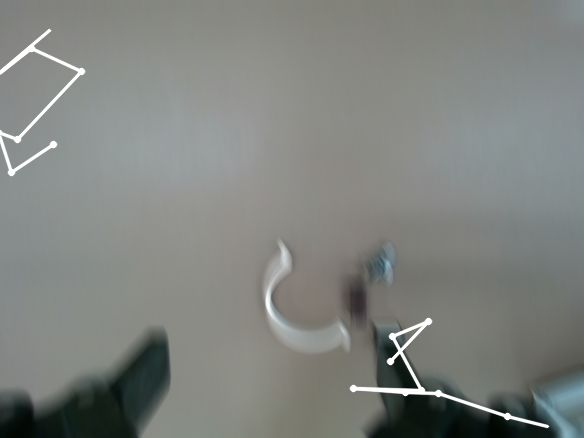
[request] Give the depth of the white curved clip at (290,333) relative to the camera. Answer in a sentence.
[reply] From the viewpoint of this photo, the white curved clip at (290,333) is 61.2 cm away.
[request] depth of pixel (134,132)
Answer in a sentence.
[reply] The estimated depth of pixel (134,132) from the camera is 58.8 cm.
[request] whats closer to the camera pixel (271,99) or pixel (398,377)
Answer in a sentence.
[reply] Of pixel (398,377) and pixel (271,99), the one nearer the lens is pixel (398,377).
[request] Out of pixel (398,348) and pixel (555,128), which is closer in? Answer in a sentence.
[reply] The nearer to the camera, of pixel (398,348) and pixel (555,128), is pixel (398,348).
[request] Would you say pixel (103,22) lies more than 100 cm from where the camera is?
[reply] no
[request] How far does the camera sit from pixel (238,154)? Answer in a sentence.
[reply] Measured from the camera, pixel (238,154) is 59.0 cm away.
